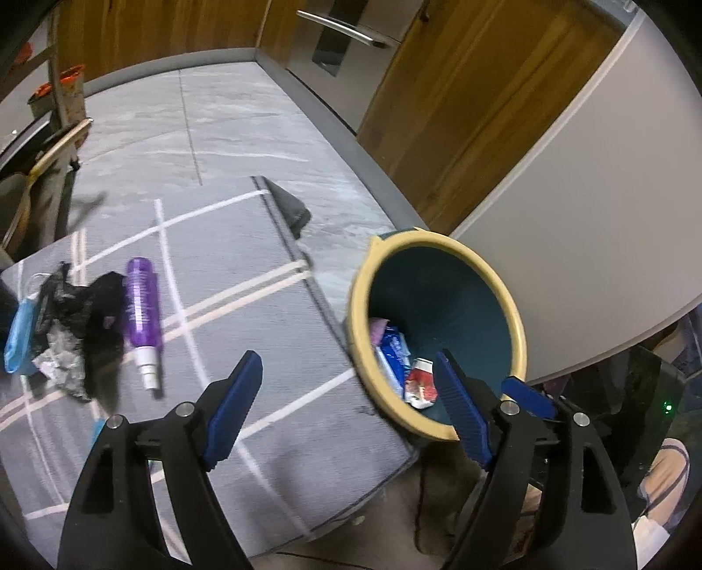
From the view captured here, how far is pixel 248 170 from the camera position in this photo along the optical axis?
0.656 meters

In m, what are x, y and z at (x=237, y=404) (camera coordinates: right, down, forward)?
(-0.039, 0.042, 0.084)

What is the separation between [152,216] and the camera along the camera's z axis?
0.259 metres

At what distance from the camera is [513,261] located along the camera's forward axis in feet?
1.166

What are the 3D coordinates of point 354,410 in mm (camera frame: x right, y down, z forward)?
(7, 118, 239)

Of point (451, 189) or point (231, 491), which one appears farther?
point (451, 189)

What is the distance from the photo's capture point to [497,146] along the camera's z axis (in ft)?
1.294

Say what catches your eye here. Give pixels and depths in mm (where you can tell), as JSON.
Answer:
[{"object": "grey tiled floor", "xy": [246, 119], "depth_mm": 773}, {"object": "white wall", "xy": [592, 197]}, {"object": "blue face mask", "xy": [20, 333]}, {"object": "purple spray bottle", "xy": [141, 311], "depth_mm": 191}, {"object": "black plastic bag", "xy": [97, 316]}]

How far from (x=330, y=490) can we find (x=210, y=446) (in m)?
0.195

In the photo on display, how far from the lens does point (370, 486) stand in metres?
0.206

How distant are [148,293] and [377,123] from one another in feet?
2.157

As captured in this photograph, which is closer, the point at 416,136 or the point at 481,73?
the point at 481,73

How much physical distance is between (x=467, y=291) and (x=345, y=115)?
0.645 metres

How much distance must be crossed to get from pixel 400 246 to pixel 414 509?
0.501 meters

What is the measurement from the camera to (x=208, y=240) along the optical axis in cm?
27.2

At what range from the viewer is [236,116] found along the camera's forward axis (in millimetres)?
764

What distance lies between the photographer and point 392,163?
632 mm

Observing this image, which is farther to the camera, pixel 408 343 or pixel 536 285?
pixel 408 343
